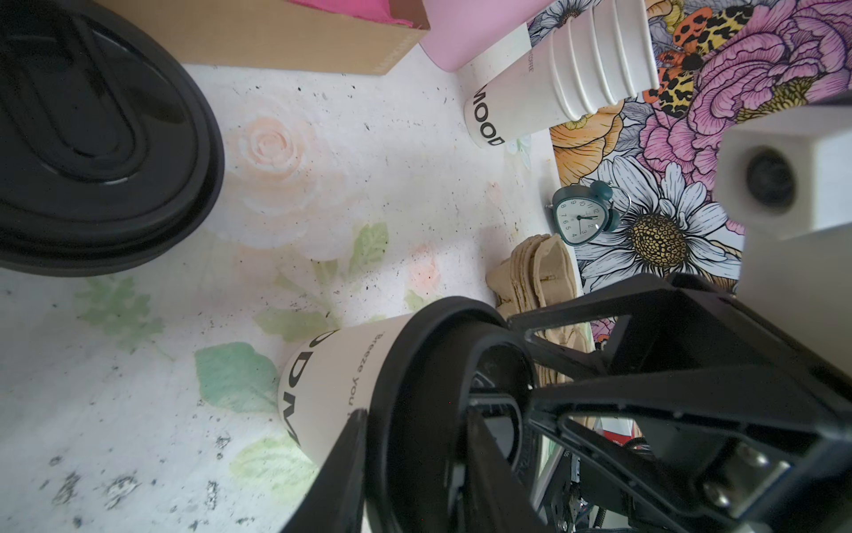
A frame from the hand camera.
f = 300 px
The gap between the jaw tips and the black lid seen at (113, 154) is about 0.133 m.
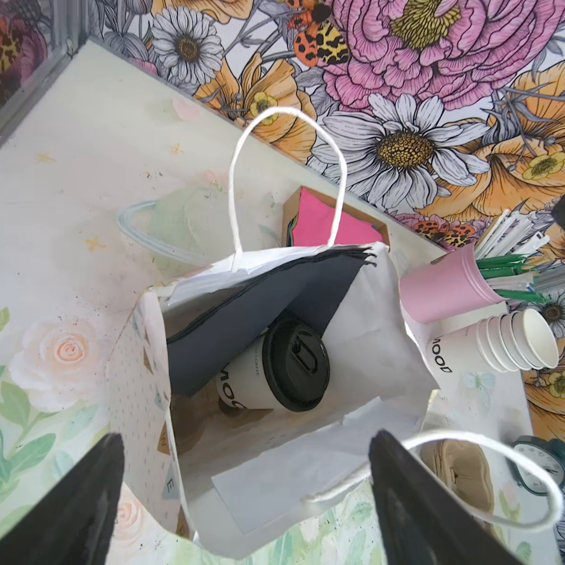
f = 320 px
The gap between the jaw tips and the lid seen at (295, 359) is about 0.235 m.
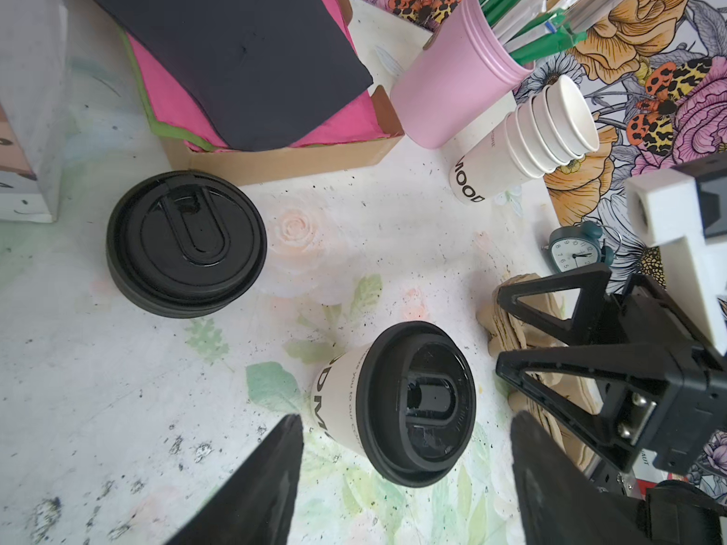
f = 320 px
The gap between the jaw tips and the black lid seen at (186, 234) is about 0.178 m.
